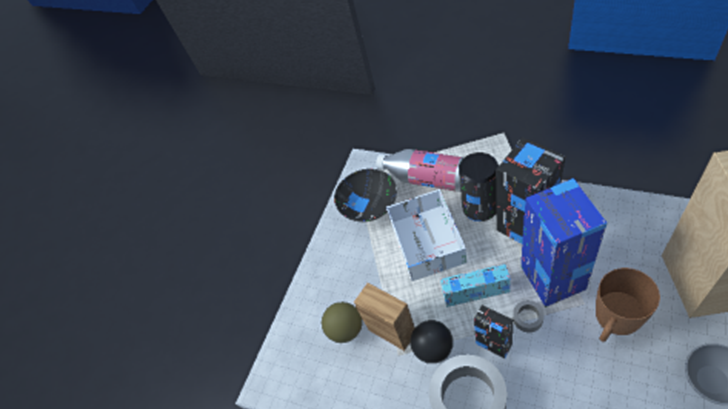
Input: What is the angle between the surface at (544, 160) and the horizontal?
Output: 0 degrees
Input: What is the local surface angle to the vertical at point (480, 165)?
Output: 90 degrees
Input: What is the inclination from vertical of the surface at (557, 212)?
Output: 90 degrees
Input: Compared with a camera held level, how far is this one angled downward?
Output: 52 degrees
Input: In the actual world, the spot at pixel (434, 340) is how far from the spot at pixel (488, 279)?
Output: 13.6 centimeters
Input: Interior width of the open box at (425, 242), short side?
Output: 9.7 centimeters
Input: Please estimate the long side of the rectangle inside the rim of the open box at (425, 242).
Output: 12.8 centimeters
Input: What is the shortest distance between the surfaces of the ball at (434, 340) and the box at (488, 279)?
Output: 4.2 centimeters
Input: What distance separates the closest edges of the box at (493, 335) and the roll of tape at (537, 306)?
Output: 2.9 centimeters
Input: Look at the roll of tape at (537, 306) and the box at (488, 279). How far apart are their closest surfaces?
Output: 3.0 centimeters
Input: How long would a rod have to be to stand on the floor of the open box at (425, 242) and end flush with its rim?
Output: 4.9 centimeters
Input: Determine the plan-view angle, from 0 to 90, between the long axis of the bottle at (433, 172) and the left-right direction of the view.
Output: 21 degrees
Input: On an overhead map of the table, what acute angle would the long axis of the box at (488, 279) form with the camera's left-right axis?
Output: 9 degrees
